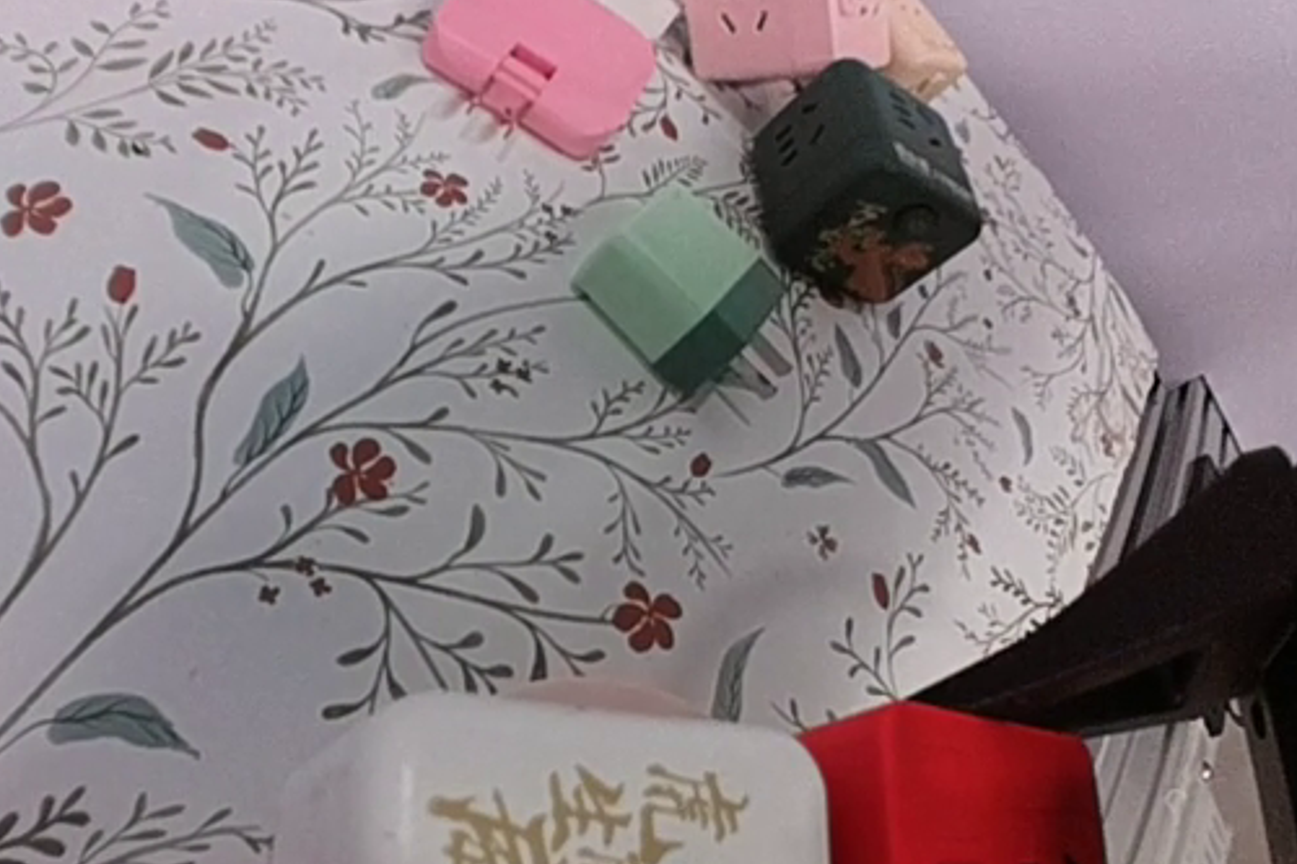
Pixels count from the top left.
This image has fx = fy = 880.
The physical width of the green plug cube located at [686, 294] comes out to 4 cm.
Between the green plug cube located at [686, 294] and the dark cube located at [865, 190], the one that lies farther from the camera is the dark cube.
